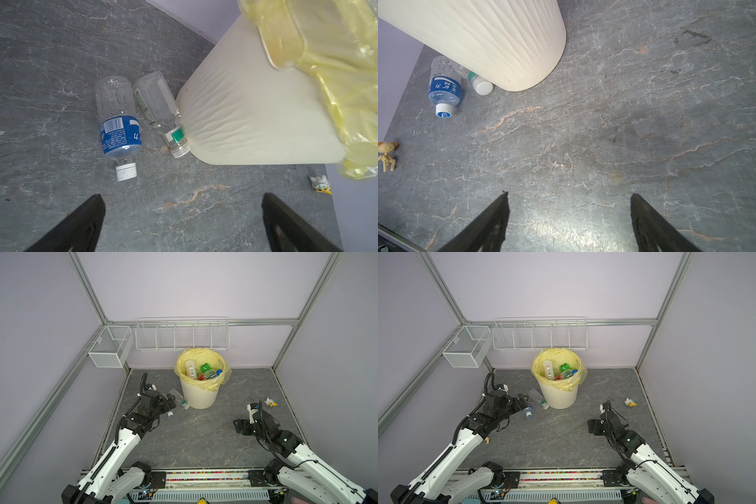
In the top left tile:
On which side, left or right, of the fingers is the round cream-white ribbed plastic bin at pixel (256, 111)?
That's right.
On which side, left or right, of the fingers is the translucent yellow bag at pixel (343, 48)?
That's right.
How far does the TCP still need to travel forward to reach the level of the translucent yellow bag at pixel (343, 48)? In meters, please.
0.057 meters ahead.
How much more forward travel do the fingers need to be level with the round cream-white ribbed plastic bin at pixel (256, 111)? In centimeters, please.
10.5 centimeters in the pointing direction.
